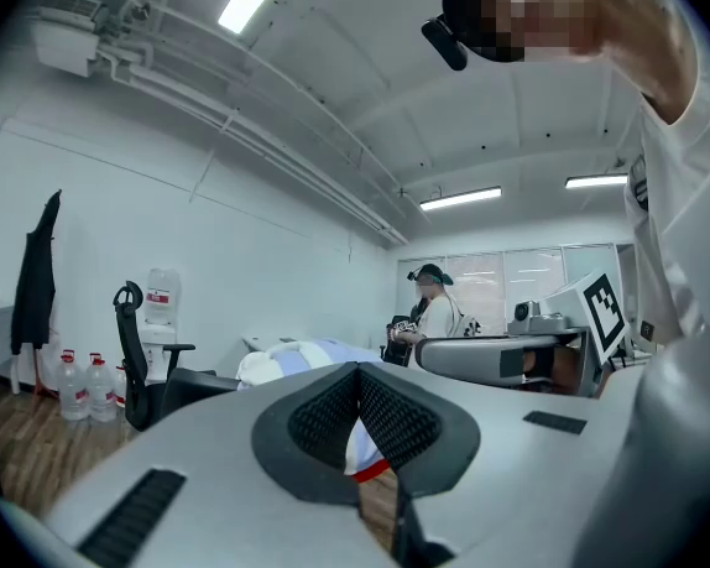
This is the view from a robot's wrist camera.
(1) Tell me the distance between the camera and the spot at (400, 105). Reply in plain English.
Solution: Judging by eye, the spot at (400, 105) is 1.57 meters from the camera.
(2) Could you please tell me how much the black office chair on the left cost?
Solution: I'm sorry, but I can't tell the chair's price from the photo.
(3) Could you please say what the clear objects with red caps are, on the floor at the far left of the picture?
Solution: Large plastic water bottles
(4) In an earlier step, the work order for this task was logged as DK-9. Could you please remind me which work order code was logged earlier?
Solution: The work order was logged as DK-9.
(5) Which of the garment at (285, 359) and the spot at (449, 261) is at the front, depth-wise? Reply in plain English.
Solution: Checking the garment at (285, 359) against the spot at (449, 261), the one with less depth is the garment at (285, 359).
(6) Please tell me the depth of the spot at (360, 212) as seen from the camera. Reply in plain English.
Solution: The camera sees the spot at (360, 212) at a depth of 2.63 meters.
(7) what is distance of the spot at (333, 357) to the camera
Reply in plain English.
Solution: The spot at (333, 357) has a depth from the camera of 0.17 meters.
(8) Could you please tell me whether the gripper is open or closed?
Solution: The gripper looks closed, with the tips of its jaws meeting.
